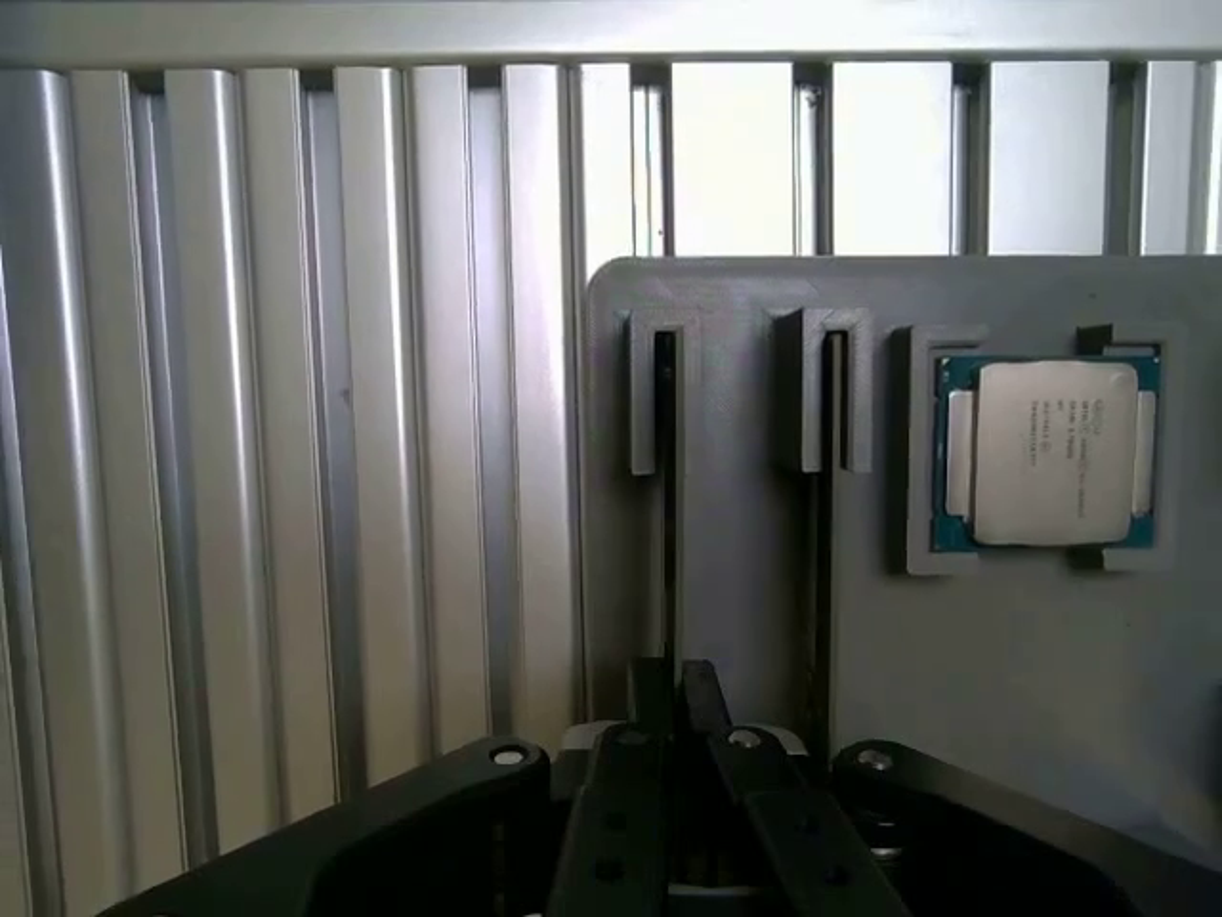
[request] Set the gripper width for the silver processor chip: how wide is it?
[reply] 37 mm.
[request] What's the depth to the silver processor chip?
[reply] 168 mm.
